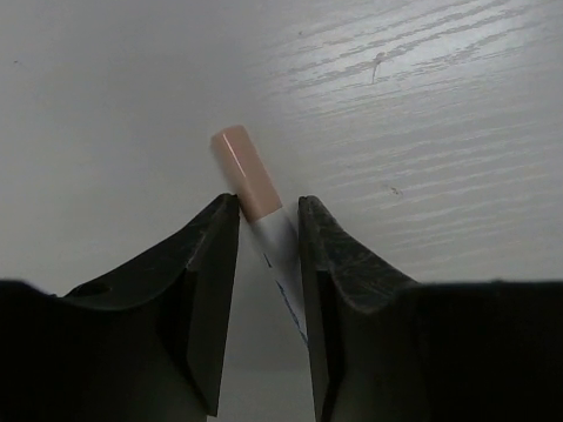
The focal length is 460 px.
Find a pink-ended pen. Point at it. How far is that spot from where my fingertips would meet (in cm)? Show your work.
Where the fingertips would meet: pixel (264, 203), depth: about 14.9 cm
Pink-ended pen: pixel (275, 235), depth: about 14.1 cm
Forward = object depth - fingertip depth = 14.1 - 14.9 = -0.8 cm
Right of the fingertips: about 0.4 cm
Down from the fingertips: about 0.9 cm
Straight-line distance = sqrt(forward^2 + right^2 + down^2) = sqrt((-0.8)^2 + 0.4^2 + 0.9^2) = 1.3 cm
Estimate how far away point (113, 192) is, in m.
0.147
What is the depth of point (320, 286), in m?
0.077
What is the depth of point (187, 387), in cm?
8.0
